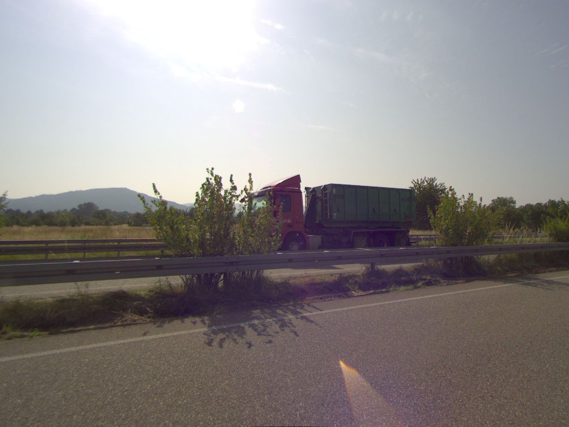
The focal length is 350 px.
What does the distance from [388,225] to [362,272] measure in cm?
1048

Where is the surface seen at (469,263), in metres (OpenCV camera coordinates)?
(5.68, 1.48, 10.60)

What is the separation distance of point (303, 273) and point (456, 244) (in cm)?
492

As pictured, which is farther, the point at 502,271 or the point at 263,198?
the point at 502,271

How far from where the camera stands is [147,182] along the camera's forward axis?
23.6 ft

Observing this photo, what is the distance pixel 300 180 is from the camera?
1657 centimetres

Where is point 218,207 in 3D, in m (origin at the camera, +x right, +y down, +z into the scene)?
(-1.36, -0.12, 7.24)

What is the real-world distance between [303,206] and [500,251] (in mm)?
7492

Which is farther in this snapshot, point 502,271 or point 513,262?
point 513,262

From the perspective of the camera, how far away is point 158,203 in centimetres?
677

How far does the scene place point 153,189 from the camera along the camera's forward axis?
7244mm

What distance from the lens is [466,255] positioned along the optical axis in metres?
10.7

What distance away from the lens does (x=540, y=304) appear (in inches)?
238

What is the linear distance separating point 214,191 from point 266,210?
1168 mm

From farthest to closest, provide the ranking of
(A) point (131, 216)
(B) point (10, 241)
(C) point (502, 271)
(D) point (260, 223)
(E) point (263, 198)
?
1. (A) point (131, 216)
2. (B) point (10, 241)
3. (C) point (502, 271)
4. (E) point (263, 198)
5. (D) point (260, 223)

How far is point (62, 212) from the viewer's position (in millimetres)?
43913

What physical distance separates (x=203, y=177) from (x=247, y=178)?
0.90 meters

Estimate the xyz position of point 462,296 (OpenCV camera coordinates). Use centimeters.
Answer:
(336, 151, 654)

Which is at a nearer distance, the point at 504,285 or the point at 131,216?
the point at 504,285

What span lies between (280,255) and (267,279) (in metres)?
0.57

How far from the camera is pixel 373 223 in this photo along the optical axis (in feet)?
59.7

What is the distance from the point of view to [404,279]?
8973 millimetres

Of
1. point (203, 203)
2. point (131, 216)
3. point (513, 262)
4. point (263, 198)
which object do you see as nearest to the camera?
point (203, 203)
